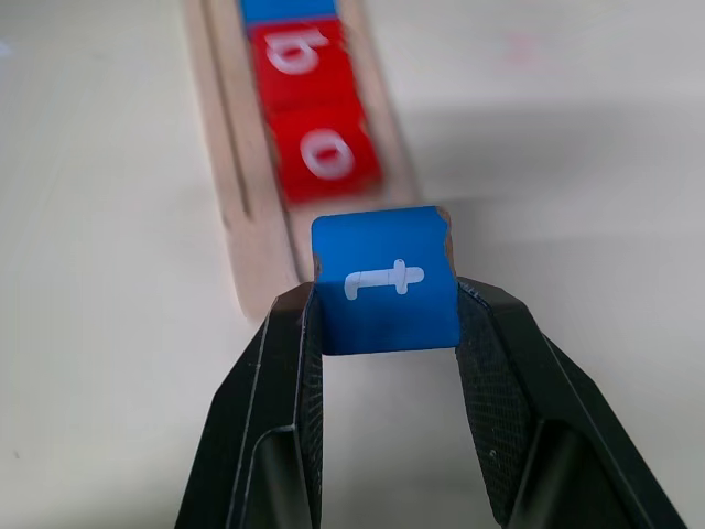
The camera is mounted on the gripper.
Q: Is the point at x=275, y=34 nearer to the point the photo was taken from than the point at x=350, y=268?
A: no
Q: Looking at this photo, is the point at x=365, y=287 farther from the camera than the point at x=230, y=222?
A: no
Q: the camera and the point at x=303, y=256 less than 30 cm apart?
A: yes
